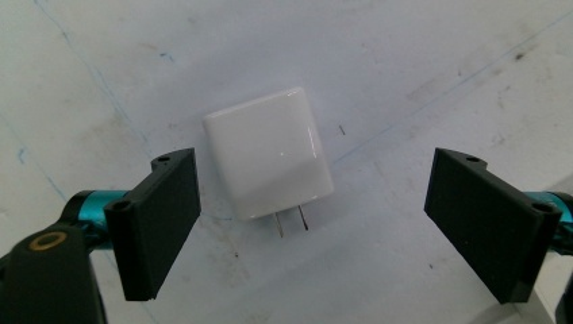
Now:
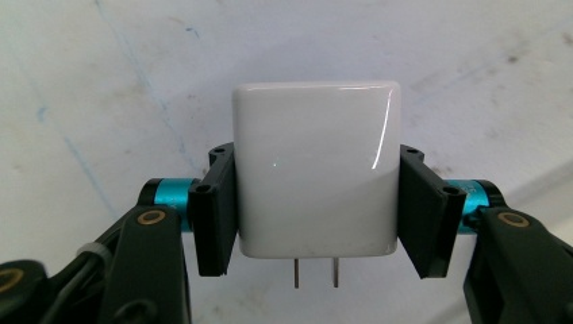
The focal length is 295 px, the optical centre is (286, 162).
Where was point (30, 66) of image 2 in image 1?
[4, 107]
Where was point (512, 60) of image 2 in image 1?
[519, 57]
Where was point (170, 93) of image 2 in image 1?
[150, 124]
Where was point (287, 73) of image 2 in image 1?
[270, 92]
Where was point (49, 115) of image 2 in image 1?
[29, 156]
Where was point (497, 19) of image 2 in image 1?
[499, 13]
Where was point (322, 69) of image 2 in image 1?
[308, 85]
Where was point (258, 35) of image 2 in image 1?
[237, 54]
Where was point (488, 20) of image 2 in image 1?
[489, 15]
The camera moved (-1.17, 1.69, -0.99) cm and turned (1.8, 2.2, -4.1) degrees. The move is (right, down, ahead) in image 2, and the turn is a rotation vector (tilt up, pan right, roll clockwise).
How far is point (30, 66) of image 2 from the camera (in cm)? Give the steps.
Match in image 1: (4, 107)
Lens distortion: small
With the camera's turn undone = (4, 107) rotated by (-1.8, -2.2, 4.1) degrees = (-12, 94)
Disparity in x = -12 - 30 = -42 px
Pixels from centre = -12 - 286 = -298 px
Depth = (focal length * move right - pixels from centre * move ahead) / disparity = (295 * (-1.17) - (-298) * (-0.99)) / (-42) = (-345.15 - 295.02) / (-42) = -640.17 / (-42) = 15.2 cm
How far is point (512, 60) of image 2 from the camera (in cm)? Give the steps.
Match in image 1: (519, 57)
Lens distortion: small
With the camera's turn undone = (519, 57) rotated by (-1.8, -2.2, 4.1) degrees = (505, 86)
Disparity in y = 86 - 60 = 26 px
Pixels from centre = 86 - 162 = -76 px
Depth = (focal length * move down - pixels from centre * move ahead) / disparity = (295 * 1.69 - (-76) * (-0.99)) / 26 = (498.55 - 75.24) / 26 = 423.31 / 26 = 16.3 cm
